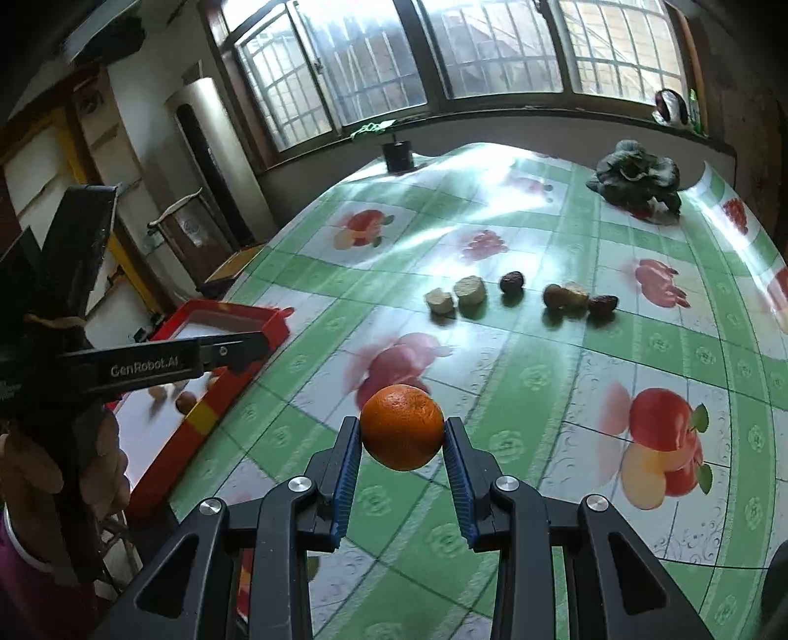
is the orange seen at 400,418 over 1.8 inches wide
no

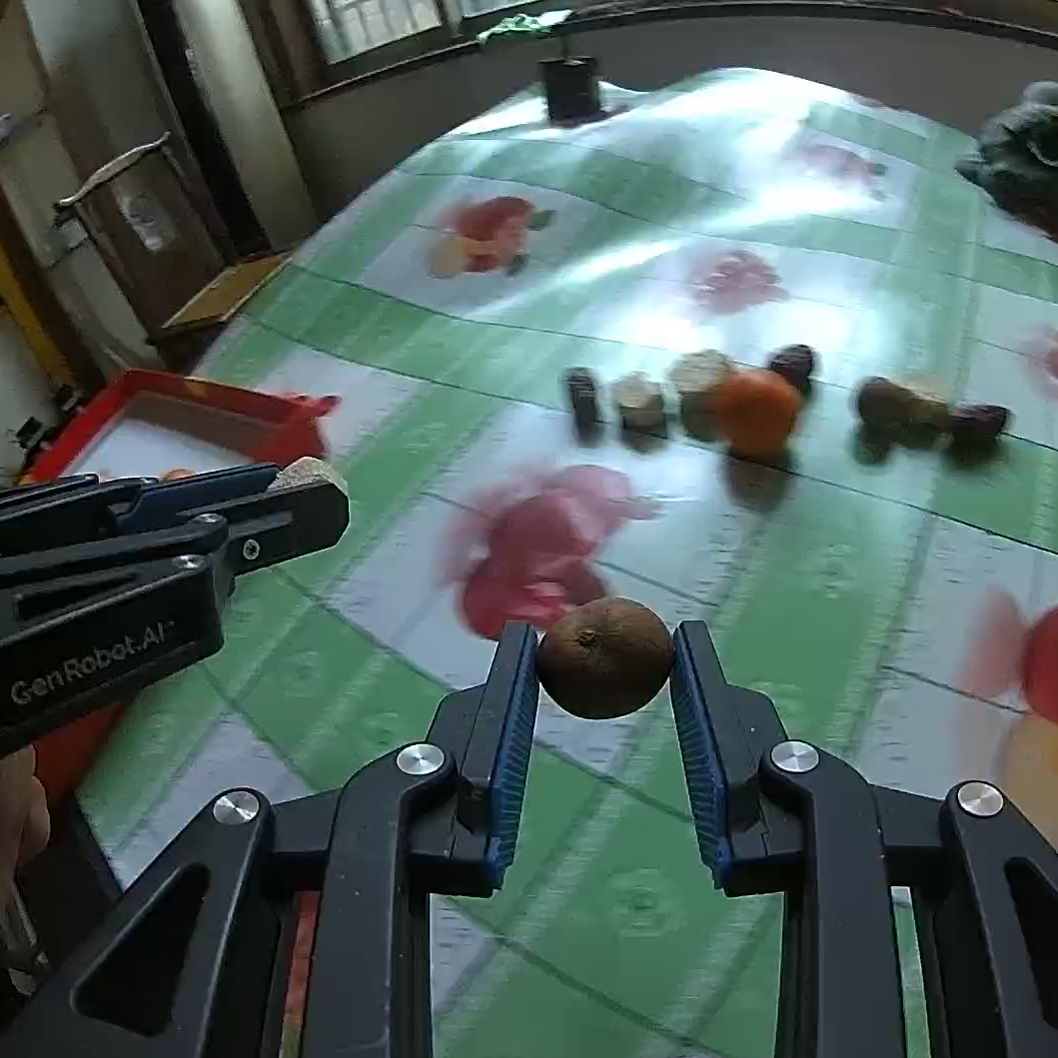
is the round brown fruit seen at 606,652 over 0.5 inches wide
yes

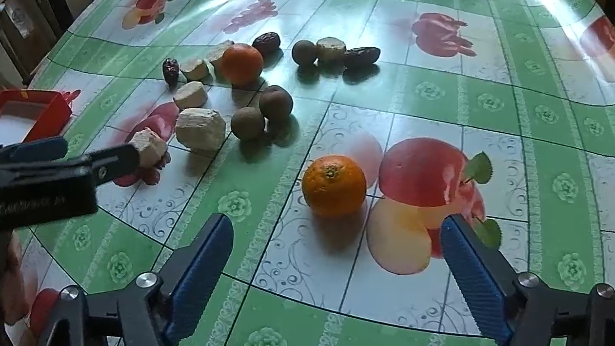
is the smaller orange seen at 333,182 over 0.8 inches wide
yes

